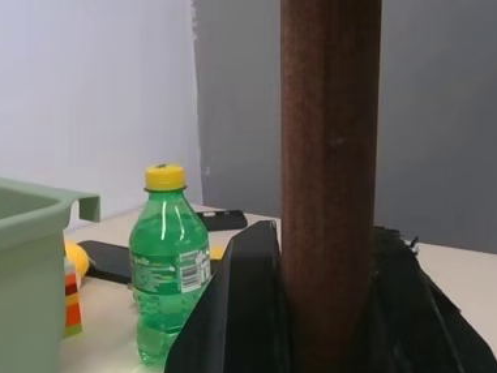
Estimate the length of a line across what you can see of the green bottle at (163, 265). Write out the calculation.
Actual size ~ 5.7 cm
Opposite edges: (132, 268), (209, 262)
Size in pixels = sqrt((209 - 132)**2 + (268 - 262)**2) = 77 px
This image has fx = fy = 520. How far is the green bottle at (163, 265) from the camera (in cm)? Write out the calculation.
Depth = focal length * actual size / size in pixels = 520 * 5.7 / 77 = 38.5 cm
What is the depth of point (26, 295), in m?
0.312
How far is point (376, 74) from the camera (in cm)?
6.6
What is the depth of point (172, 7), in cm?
86.2
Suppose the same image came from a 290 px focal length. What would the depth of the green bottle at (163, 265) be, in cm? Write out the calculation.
Depth = focal length * actual size / size in pixels = 290 * 5.7 / 77 = 21.5 cm
